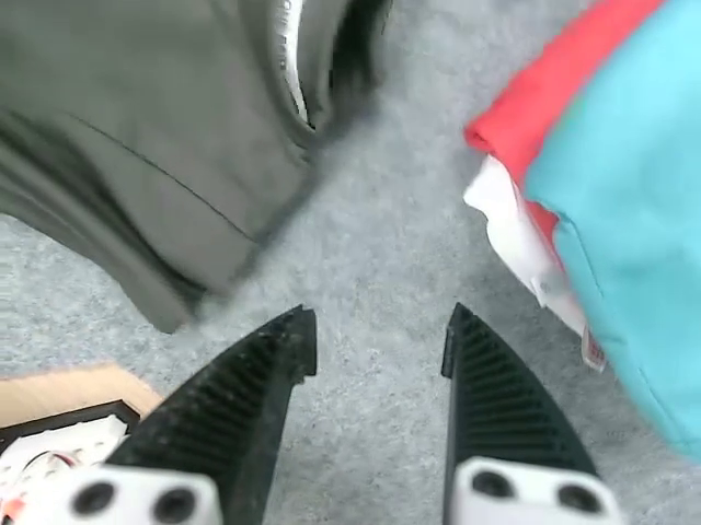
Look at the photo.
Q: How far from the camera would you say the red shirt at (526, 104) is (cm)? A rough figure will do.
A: 20 centimetres.
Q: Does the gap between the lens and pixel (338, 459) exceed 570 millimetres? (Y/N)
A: N.
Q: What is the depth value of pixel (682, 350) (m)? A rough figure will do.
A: 0.19 metres.
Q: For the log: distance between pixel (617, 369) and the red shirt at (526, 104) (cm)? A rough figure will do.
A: 11 centimetres.
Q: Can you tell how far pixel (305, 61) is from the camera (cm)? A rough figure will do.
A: 21 centimetres.
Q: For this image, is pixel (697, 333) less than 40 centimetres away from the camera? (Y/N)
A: Y.
